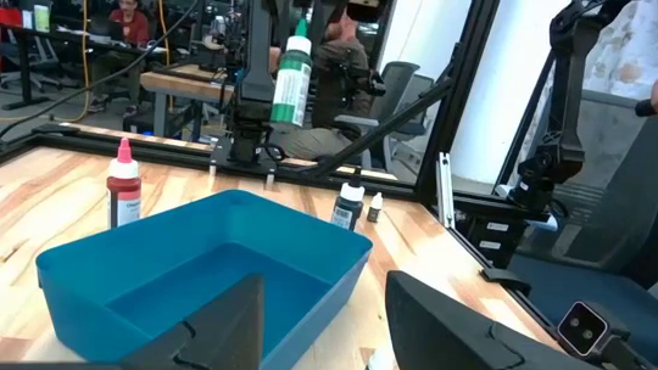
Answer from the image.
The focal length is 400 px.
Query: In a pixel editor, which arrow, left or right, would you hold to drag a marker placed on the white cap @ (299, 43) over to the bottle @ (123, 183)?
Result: left
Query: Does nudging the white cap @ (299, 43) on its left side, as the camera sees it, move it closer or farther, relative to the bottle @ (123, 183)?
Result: farther
